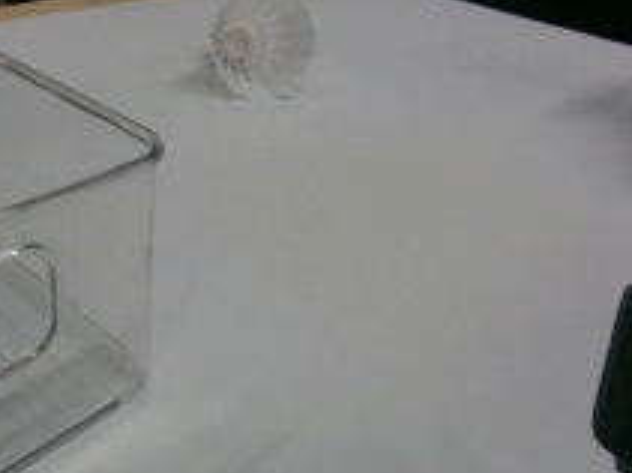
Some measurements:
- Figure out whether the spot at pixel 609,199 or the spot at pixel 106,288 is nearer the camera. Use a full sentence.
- The spot at pixel 106,288 and the spot at pixel 609,199 differ in depth, and the closer of them is the spot at pixel 106,288.
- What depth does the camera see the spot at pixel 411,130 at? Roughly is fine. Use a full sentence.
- From where the picture was taken, the spot at pixel 411,130 is about 38 centimetres away.
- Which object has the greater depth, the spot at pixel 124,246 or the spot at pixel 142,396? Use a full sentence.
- Between the spot at pixel 124,246 and the spot at pixel 142,396, the object deeper in the scene is the spot at pixel 142,396.
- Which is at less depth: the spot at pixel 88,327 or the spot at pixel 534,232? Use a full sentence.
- Weighing the spot at pixel 88,327 against the spot at pixel 534,232 for camera distance, the nearer is the spot at pixel 88,327.
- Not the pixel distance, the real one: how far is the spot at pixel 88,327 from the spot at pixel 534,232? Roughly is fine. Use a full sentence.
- Measured in 3D, the distance from the spot at pixel 88,327 to the spot at pixel 534,232 is 22 centimetres.
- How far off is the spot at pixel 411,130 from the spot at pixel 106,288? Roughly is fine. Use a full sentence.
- The real-world distance between the spot at pixel 106,288 and the spot at pixel 411,130 is approximately 27 centimetres.
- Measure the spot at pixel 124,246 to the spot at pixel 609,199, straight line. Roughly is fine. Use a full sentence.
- The real-world distance between the spot at pixel 124,246 and the spot at pixel 609,199 is approximately 28 centimetres.
